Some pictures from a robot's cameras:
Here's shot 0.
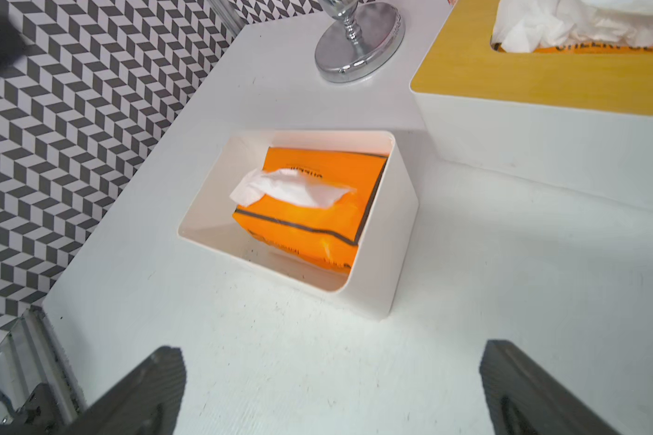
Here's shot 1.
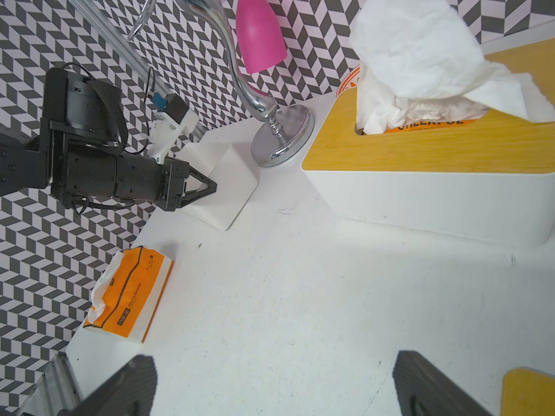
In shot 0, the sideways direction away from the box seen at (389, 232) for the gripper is left.
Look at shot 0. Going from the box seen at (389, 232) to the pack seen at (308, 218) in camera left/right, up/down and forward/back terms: 3 in to the left, 0 in up and 0 in forward.
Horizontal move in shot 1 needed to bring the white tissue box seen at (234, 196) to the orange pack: left.
